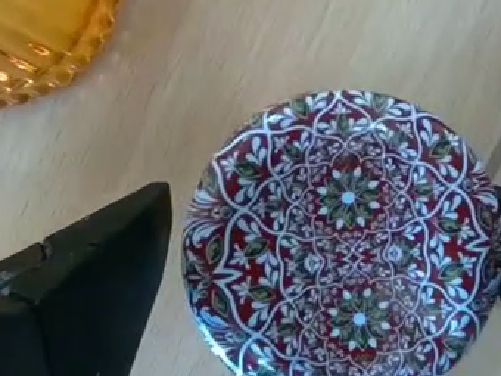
Are my finger tips less than 0.06 m off from the round holder @ [345, 252]?
Answer: Yes
